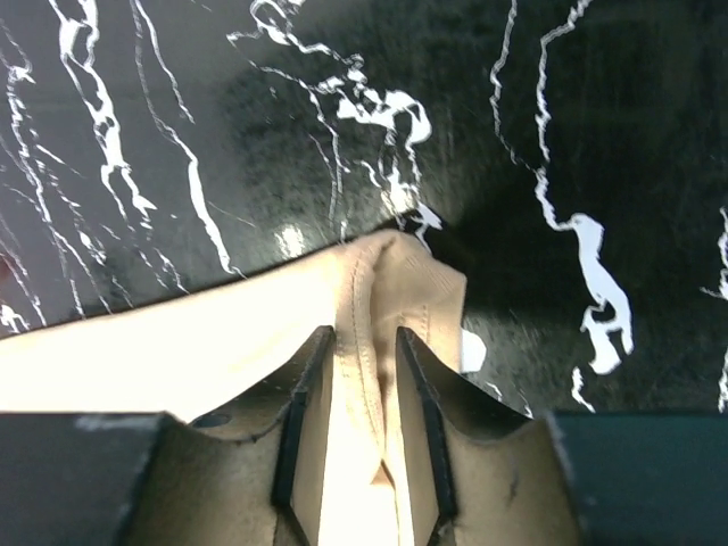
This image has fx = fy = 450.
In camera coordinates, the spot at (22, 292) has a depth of 0.29 metres.
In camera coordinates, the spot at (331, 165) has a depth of 0.15 metres.
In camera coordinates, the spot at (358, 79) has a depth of 0.14 metres.
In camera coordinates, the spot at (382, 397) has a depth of 0.17 metres.
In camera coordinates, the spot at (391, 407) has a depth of 0.17 metres.
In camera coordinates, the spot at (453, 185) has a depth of 0.14 metres.
